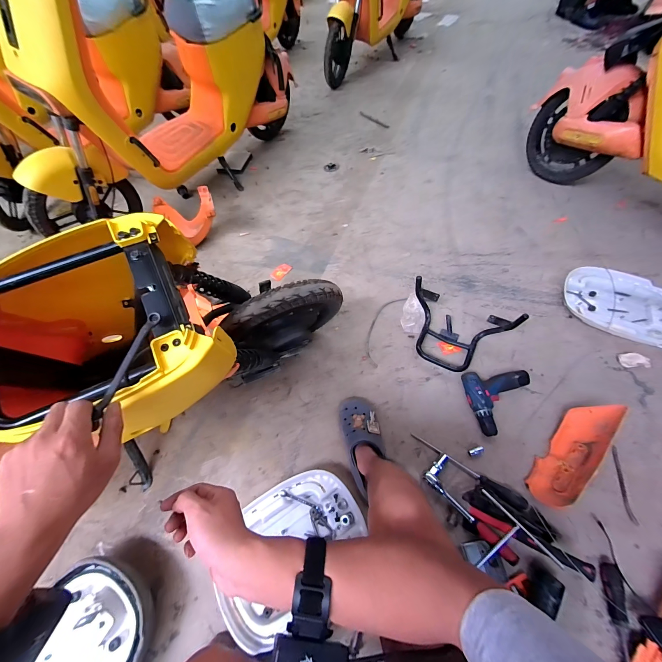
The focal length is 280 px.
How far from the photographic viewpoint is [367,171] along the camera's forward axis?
147.9 cm

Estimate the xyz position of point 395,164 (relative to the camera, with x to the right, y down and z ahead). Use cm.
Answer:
(34.8, -89.6, 149.7)

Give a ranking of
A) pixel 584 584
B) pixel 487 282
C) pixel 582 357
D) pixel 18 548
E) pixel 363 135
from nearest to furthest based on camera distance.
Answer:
pixel 18 548 < pixel 584 584 < pixel 582 357 < pixel 487 282 < pixel 363 135

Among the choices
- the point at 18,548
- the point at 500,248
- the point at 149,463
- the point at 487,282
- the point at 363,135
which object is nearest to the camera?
the point at 18,548

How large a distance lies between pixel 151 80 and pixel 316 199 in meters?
1.158

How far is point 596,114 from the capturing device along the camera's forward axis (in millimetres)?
1079

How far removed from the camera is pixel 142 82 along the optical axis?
1.493m

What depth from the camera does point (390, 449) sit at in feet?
2.573

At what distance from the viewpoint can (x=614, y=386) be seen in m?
0.857

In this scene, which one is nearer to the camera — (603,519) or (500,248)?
(603,519)

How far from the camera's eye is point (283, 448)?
0.812 m

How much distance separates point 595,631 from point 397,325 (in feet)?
2.717

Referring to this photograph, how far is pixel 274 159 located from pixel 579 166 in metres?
1.504

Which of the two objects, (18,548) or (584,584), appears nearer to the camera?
(18,548)

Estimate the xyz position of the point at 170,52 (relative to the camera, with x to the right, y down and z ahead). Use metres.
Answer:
(-0.890, -1.547, 1.545)

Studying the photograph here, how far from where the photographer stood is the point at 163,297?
39.6cm

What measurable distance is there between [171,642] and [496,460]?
0.876m

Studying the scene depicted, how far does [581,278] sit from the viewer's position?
40.15 inches

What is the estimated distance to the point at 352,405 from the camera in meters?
0.810

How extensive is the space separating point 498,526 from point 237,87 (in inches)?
74.84

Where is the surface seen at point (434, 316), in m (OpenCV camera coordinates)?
(0.384, -0.054, 1.037)

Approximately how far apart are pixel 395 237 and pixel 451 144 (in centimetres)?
83.2

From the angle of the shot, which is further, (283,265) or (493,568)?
(283,265)
